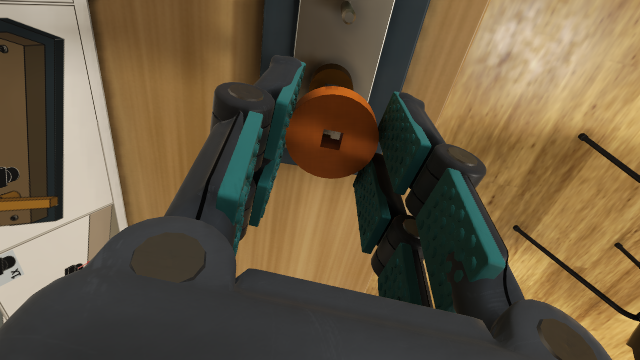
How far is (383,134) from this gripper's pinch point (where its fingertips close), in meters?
0.022

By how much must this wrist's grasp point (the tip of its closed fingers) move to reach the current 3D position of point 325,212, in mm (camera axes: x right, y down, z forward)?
(0, 41, 153)

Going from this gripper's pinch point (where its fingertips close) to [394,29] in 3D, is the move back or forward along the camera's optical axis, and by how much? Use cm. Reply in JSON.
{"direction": "forward", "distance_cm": 5.2}

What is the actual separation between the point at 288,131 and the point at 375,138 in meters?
0.037

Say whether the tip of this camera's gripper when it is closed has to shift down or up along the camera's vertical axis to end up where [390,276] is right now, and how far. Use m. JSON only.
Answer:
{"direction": "down", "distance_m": 0.043}

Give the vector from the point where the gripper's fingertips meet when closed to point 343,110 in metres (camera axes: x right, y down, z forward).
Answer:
(0.005, -0.016, 0.000)

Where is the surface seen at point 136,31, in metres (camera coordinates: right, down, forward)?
(-0.117, -0.095, 0.203)

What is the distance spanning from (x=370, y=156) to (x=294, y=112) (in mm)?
38

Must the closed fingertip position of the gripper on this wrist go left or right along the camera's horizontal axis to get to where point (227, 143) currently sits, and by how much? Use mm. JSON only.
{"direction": "left", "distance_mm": 23}

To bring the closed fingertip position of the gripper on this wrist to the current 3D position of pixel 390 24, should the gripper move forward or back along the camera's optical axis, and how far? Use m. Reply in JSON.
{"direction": "forward", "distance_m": 0.051}

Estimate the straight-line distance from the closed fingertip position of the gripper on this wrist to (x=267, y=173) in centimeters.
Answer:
3.0

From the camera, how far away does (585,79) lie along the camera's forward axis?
3.226ft

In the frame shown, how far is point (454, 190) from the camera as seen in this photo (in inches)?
3.09

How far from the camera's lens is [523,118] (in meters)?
1.061

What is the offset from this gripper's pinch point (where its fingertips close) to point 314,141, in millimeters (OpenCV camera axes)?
(-7, -4, 8)

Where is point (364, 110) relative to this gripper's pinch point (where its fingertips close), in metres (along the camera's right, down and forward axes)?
(0.013, -0.016, -0.001)

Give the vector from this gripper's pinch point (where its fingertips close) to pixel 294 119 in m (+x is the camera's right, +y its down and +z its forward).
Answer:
(-0.015, -0.013, 0.003)

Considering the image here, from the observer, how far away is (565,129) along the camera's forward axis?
3.536 ft

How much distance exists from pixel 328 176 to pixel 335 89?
0.129ft

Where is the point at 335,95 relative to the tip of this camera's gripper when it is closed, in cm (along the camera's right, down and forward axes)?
(0.1, -2.1, -0.4)
